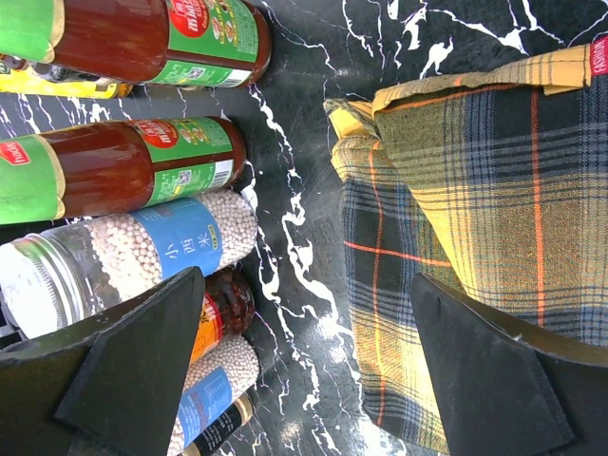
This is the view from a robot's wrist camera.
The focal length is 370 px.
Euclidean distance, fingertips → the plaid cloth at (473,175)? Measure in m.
approx. 0.082 metres
